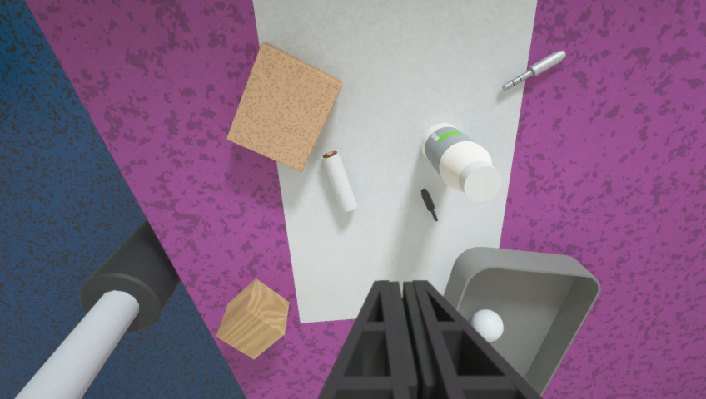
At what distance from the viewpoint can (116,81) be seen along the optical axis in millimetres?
331

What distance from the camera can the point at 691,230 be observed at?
0.447m

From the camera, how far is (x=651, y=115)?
1.241ft

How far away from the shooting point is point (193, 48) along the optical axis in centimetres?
32.3

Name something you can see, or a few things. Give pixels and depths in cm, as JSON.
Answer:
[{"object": "plug", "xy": [429, 203], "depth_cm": 39.6}, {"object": "bottle", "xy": [461, 162], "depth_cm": 28.7}, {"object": "ball", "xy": [488, 324], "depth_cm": 44.5}, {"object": "box", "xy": [283, 107], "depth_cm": 31.9}, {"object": "battery", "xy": [339, 180], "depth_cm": 36.8}, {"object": "tray", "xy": [525, 303], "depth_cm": 47.8}]

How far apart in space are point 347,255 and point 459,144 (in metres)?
0.197

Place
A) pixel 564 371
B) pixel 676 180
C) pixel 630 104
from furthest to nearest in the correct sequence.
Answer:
pixel 564 371, pixel 676 180, pixel 630 104

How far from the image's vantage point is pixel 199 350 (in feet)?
5.748

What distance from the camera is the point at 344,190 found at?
37.3 centimetres

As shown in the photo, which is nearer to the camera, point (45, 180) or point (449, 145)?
point (449, 145)

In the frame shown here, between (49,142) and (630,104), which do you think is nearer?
(630,104)

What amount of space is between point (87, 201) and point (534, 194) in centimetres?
157.9

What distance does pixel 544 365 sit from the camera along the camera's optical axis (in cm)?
50.4

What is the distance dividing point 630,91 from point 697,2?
89mm

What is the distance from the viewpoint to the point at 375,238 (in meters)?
0.422

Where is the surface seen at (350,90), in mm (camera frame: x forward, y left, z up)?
(347, 3, 107)

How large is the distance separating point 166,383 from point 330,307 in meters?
1.850

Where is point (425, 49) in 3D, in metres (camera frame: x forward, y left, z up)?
(0.336, -0.068, 0.142)
